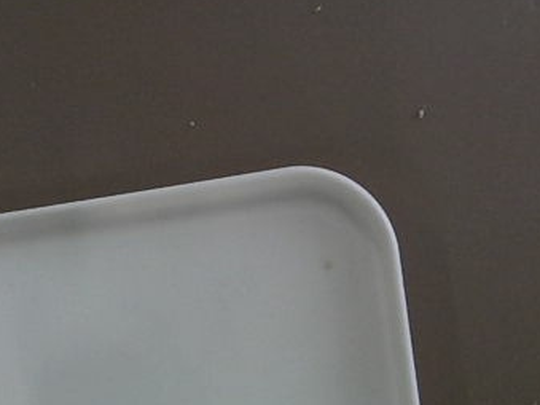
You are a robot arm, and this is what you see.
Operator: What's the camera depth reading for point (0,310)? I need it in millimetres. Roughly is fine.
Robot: 291 mm
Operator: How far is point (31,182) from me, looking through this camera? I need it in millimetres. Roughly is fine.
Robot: 290 mm
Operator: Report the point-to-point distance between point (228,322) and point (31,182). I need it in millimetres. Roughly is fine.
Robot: 97 mm
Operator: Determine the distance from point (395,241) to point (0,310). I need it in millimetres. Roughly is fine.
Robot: 158 mm
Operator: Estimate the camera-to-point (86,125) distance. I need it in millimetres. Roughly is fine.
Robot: 286 mm
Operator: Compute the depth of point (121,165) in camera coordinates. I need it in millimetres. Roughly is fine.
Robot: 284 mm
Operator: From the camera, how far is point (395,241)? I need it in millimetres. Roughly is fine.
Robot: 261 mm
